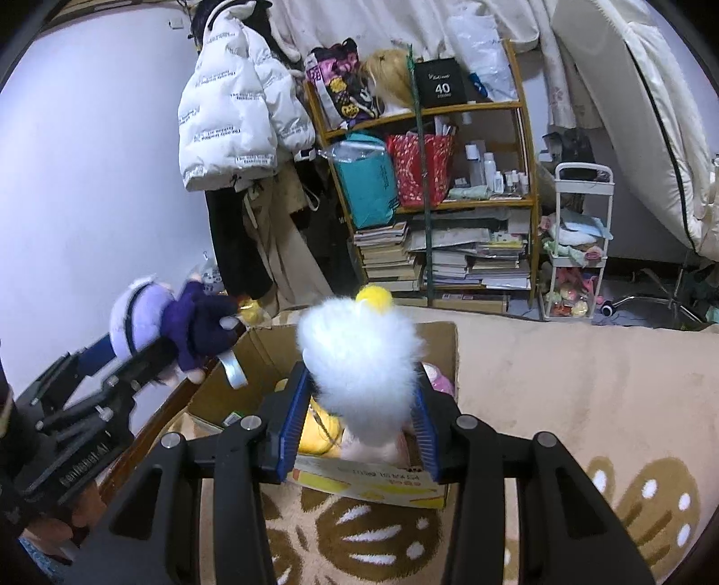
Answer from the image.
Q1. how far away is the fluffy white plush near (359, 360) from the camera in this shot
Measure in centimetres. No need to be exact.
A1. About 10 cm from the camera.

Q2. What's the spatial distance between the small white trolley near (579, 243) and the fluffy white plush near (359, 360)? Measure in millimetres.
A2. Around 860 mm.

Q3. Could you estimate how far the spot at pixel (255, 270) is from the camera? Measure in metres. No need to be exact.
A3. 1.00 m or so.

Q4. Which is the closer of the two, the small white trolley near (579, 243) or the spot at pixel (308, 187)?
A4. The small white trolley near (579, 243) is closer to the camera.

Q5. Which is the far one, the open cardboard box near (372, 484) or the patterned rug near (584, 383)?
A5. Probably the patterned rug.

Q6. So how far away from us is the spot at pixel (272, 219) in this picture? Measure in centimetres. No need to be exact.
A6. Its depth is about 98 cm.

